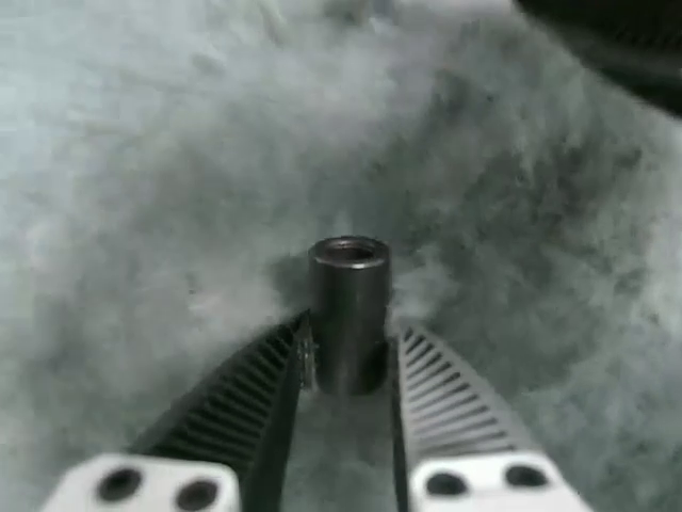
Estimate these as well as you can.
viewer distance to the surface at (471, 303): 5.0 inches
depth at the dark metal sleeve @ (350, 308): 4.4 inches
sensor-to-surface at (49, 482) distance: 5.6 inches
front-most of the surface at (125, 98), the surface at (457, 390): the surface at (457, 390)
more distant: the surface at (273, 485) or the surface at (194, 213): the surface at (194, 213)
